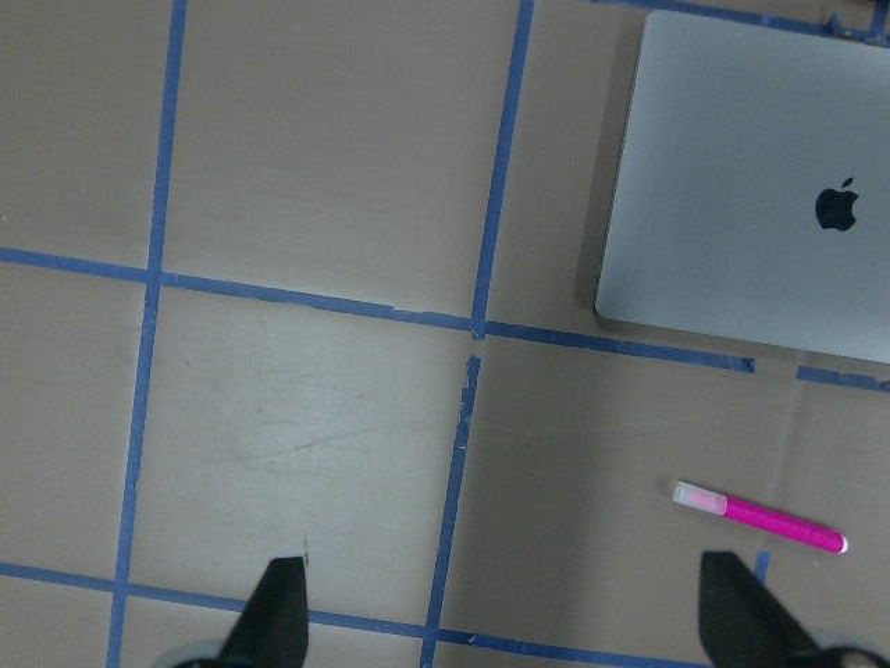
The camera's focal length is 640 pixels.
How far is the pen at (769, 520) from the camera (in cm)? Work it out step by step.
True span ≈ 13.5 cm
Edge pixels: (675, 490), (847, 545)
Apparent span = √((847 − 675)² + (545 − 490)²) = 181 px
Depth = focal length × true span / apparent span = 640 × 13.5 / 181 = 47.7 cm
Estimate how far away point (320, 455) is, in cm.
48.8
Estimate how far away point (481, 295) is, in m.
0.474
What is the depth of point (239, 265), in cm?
47.4
